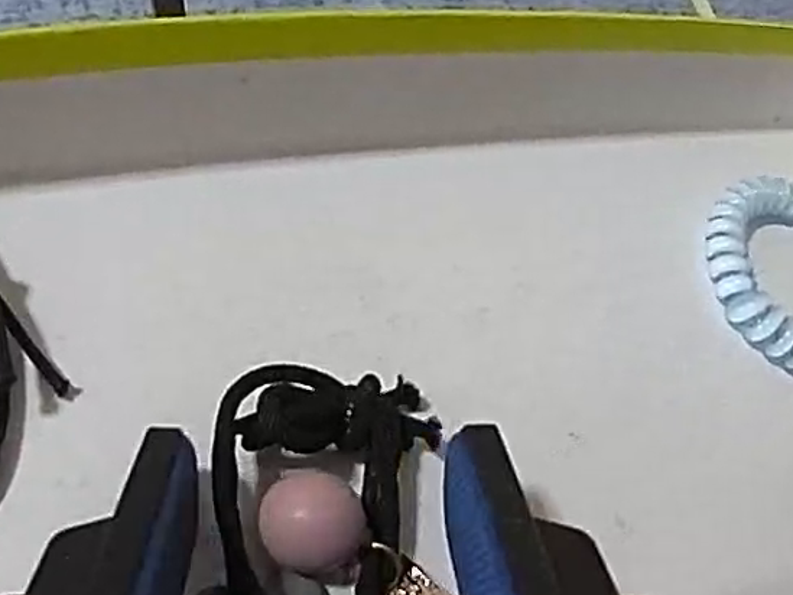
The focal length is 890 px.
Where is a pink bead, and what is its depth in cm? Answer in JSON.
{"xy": [317, 517], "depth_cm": 11.7}
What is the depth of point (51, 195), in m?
0.15
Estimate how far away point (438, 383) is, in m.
0.15
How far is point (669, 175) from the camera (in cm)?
19.1
